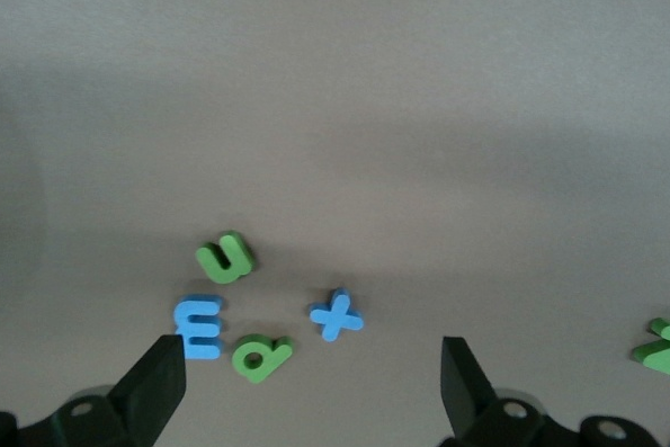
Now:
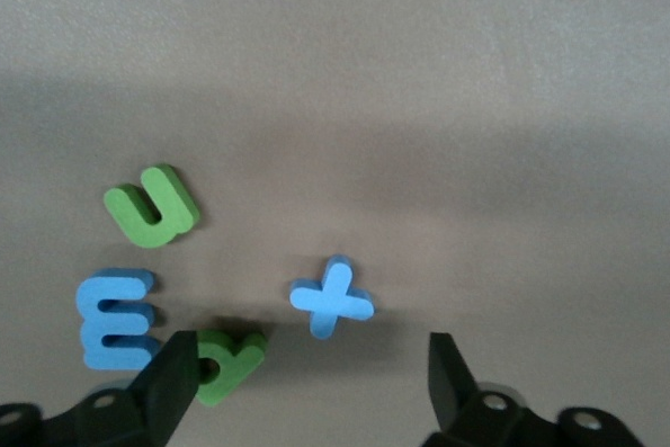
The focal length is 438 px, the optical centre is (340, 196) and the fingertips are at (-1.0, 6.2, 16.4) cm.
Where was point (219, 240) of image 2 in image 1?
[265, 278]
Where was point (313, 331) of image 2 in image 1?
[324, 336]
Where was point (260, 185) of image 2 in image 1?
[293, 244]
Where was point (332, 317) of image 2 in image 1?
[337, 328]
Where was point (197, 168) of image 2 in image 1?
[253, 232]
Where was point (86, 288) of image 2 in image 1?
[180, 307]
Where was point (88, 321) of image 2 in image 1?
[180, 328]
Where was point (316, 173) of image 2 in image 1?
[329, 237]
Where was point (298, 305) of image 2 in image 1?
[315, 320]
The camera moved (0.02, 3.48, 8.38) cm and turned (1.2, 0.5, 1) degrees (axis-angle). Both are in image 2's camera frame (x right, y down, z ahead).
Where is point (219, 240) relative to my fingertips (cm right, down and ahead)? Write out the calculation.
Match in image 1: (265, 278)
Lens distortion: small
Without the rotation = (265, 278) rotated by (-1.2, -0.5, -1) degrees = (262, 289)
Disparity in y = 289 - 240 = 49 px
Pixels from centre = 289 - 196 = 93 px
Depth = (focal length * move down - pixels from centre * move ahead) / disparity = (438 * 3.48 - 93 * 8.38) / 49 = (1524.24 - 779.34) / 49 = 744.9 / 49 = 15.2 cm
Right of the camera = (x - centre x) * depth / focal length = (219 - 340) * 15.2 / 438 = -4.2 cm
Down from the camera = (y - centre y) * depth / focal length = (240 - 196) * 15.2 / 438 = 1.5 cm
From the fingertips = (right, down, depth) - fingertips = (-4.2, 1.5, 15.2) - (-1.0, 6.2, 16.4) = (-3.2, -4.7, -1.2) cm
Between the fingers? no
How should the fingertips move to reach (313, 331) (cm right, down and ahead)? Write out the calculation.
Match in image 1: (324, 336)
Lens distortion: small
Without the rotation = (324, 336) rotated by (-1.2, -0.5, -1) degrees = (323, 347)
Disparity in y = 347 - 331 = 16 px
Pixels from centre = 347 - 196 = 151 px
Depth = (focal length * move down - pixels from centre * move ahead) / disparity = (438 * 3.48 - 151 * 8.38) / 16 = (1524.24 - 1265.38) / 16 = 258.86 / 16 = 16.2 cm
Right of the camera = (x - centre x) * depth / focal length = (313 - 340) * 16.2 / 438 = -1.0 cm
Down from the camera = (y - centre y) * depth / focal length = (331 - 196) * 16.2 / 438 = 5.0 cm
From the fingertips = (right, down, depth) - fingertips = (-1.0, 5.0, 16.2) - (-1.0, 6.2, 16.4) = (0.0, -1.2, -0.2) cm
Between the fingers? maybe
